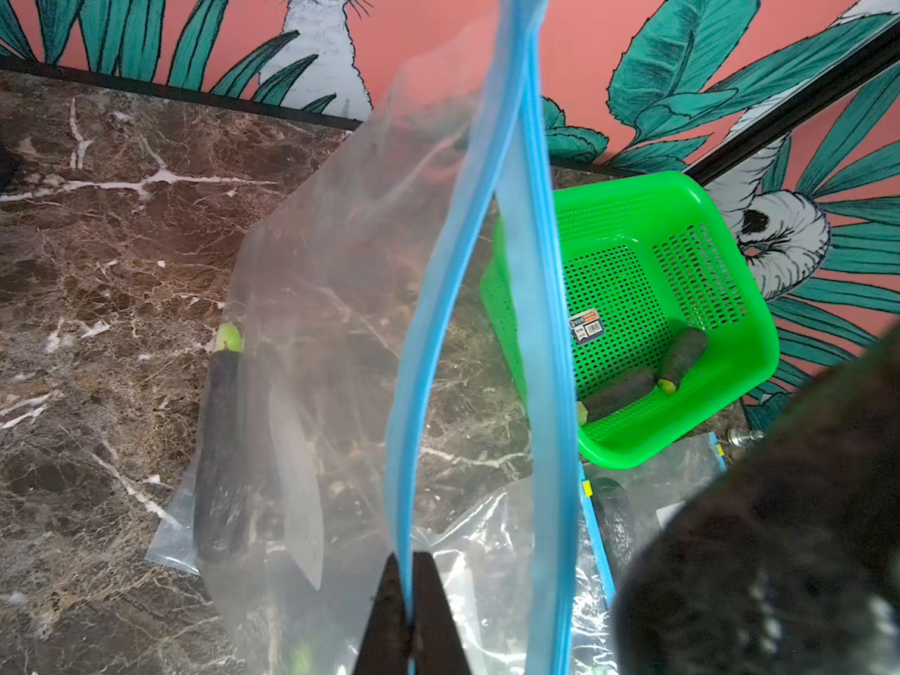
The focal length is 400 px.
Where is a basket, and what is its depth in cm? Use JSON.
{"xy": [653, 259], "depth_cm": 59.3}
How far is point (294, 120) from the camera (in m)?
0.448
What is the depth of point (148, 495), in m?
0.310
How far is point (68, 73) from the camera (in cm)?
37.4
